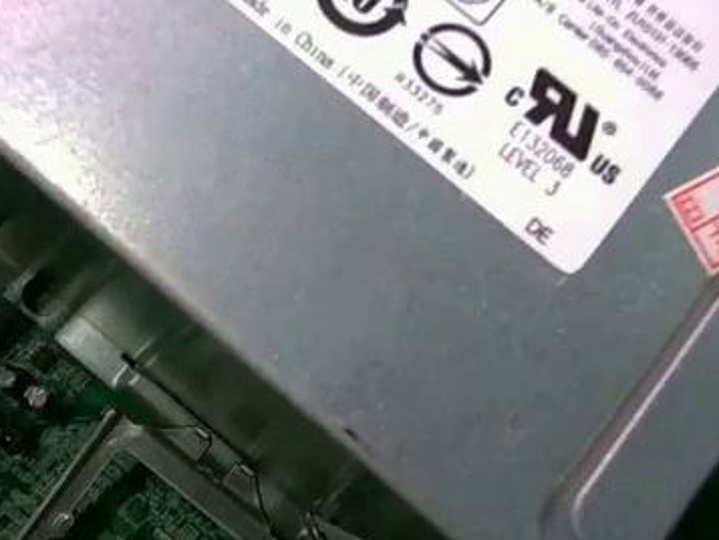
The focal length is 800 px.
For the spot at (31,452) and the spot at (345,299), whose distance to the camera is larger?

I think the spot at (31,452).

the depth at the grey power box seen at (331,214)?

Depth: 2.2 inches.

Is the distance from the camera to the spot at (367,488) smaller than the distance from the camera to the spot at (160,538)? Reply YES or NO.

YES.

